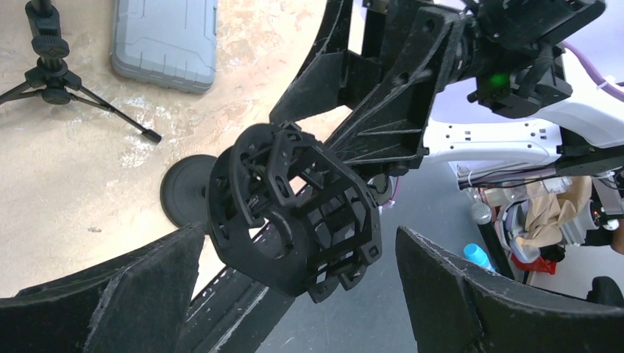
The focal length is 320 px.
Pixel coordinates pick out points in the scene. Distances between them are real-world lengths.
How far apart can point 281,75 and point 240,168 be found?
0.44 metres

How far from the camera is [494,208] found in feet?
2.78

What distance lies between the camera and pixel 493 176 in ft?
2.52

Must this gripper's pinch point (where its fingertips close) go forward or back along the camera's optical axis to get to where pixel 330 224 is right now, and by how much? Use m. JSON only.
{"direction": "forward", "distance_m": 0.043}

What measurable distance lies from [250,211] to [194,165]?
0.31 meters

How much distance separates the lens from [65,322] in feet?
0.21

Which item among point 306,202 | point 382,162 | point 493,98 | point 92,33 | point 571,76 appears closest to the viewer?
point 306,202

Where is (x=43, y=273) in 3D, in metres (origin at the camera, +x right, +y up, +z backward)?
(-0.282, -0.097, -0.321)

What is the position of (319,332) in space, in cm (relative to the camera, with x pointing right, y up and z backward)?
(0.4, -24.1, -49.4)

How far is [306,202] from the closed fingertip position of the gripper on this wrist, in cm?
4.4

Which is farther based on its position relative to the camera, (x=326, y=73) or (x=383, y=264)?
(x=383, y=264)

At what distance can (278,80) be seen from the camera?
54.7 cm

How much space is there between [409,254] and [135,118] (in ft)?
1.31

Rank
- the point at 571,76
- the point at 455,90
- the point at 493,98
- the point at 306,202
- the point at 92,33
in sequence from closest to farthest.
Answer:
1. the point at 306,202
2. the point at 493,98
3. the point at 571,76
4. the point at 92,33
5. the point at 455,90

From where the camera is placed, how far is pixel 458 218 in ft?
2.58

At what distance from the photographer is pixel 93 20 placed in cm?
39.2

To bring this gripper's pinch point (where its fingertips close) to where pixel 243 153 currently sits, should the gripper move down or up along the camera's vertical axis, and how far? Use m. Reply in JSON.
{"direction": "up", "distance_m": 0.037}

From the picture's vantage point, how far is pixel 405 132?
8.87 inches

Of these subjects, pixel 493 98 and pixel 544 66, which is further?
pixel 493 98

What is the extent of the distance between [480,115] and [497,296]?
748mm

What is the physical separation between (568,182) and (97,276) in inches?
34.43

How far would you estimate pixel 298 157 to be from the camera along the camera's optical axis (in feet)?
0.58

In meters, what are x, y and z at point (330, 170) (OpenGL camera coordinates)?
(0.008, 0.005, -0.187)

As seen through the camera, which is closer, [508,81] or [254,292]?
[508,81]

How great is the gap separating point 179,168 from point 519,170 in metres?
0.71

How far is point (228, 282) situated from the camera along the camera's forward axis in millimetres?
429

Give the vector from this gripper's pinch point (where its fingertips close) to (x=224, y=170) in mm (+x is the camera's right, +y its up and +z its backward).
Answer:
(-37, 28, -7)
